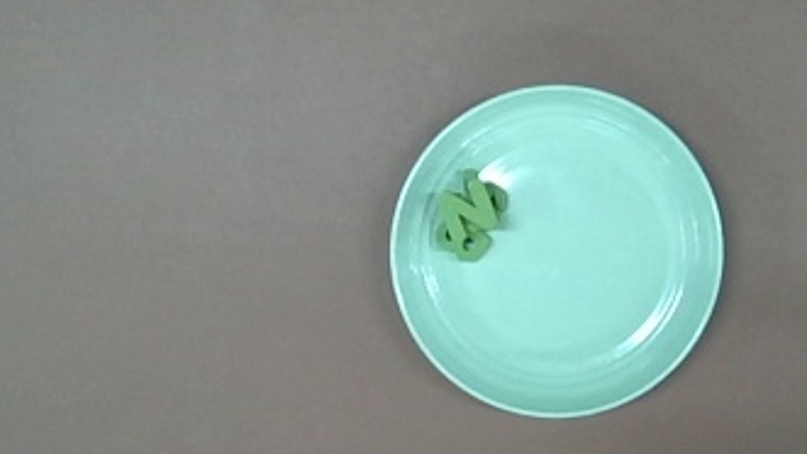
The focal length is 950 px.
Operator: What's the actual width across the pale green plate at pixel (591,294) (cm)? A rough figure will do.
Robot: Approximately 20 cm
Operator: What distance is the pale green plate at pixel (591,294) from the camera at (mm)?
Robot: Approximately 593 mm
